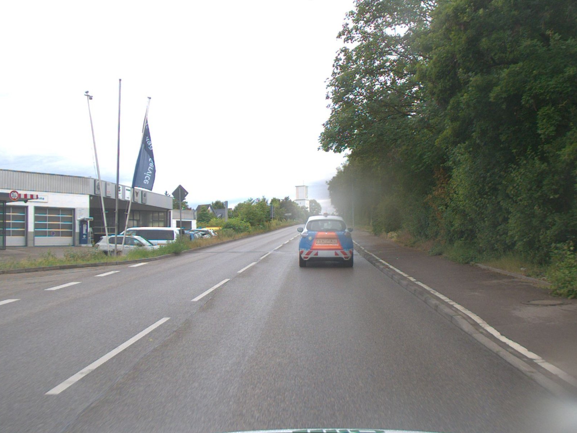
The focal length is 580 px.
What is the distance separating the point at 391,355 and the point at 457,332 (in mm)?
1852

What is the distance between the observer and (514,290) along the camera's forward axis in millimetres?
10678

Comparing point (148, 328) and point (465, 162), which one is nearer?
point (148, 328)

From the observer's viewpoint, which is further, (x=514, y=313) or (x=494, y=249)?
(x=494, y=249)

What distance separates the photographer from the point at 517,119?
13725 mm

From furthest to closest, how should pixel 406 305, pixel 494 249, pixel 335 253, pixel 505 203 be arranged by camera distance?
pixel 335 253, pixel 494 249, pixel 505 203, pixel 406 305

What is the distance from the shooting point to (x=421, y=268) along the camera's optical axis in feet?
51.3

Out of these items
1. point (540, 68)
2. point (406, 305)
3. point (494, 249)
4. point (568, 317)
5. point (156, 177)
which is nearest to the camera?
point (568, 317)

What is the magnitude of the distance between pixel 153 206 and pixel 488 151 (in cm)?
5367

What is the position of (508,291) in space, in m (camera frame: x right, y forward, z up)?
(4.06, 10.62, -1.31)

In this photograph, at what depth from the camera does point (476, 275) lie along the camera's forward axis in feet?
43.6

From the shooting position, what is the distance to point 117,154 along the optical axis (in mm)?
24208

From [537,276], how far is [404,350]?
6432 mm

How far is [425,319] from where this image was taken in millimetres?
8644

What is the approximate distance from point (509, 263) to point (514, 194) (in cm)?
161

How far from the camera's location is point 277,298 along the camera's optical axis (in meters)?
10.9

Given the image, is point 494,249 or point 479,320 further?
point 494,249

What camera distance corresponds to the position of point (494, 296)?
10011 millimetres

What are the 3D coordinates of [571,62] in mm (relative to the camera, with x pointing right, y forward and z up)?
(5636, 11417, 2928)

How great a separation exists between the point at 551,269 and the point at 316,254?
23.1 feet

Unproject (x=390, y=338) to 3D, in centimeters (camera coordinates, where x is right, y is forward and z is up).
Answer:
(131, 741, -148)

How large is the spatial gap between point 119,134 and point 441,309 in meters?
18.0

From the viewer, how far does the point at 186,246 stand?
88.0 ft
